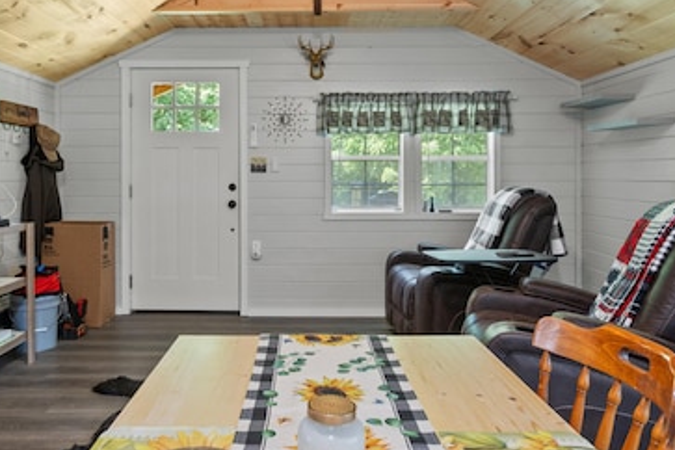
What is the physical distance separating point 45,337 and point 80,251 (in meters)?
0.74

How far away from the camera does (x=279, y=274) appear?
483cm

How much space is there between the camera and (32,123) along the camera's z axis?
13.5ft

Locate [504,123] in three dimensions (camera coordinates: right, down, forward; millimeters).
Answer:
(1323, -818, 4712)

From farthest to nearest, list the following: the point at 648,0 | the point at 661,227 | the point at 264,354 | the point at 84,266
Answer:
the point at 84,266 → the point at 648,0 → the point at 661,227 → the point at 264,354

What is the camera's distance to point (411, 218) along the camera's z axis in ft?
15.9

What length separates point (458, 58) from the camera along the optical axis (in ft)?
15.5

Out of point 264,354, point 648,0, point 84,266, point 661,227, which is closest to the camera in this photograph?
point 264,354

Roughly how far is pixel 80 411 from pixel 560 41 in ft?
12.4

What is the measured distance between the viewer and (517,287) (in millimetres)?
3727

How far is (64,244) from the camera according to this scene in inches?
169

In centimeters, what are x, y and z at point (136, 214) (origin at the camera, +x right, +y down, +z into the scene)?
(-166, -9, 474)

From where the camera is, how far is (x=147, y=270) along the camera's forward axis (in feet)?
15.8

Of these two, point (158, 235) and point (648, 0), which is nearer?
point (648, 0)

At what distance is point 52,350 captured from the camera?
3793 mm

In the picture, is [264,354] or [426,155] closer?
[264,354]

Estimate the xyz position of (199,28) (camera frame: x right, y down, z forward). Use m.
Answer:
(-1.12, -1.60, 4.58)

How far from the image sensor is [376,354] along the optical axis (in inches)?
62.8

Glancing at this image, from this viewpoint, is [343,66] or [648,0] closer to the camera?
[648,0]

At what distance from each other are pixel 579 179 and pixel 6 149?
4.38m

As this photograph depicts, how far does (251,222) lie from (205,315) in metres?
0.85

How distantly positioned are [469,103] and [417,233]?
112 centimetres

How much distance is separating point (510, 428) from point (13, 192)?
13.1 ft
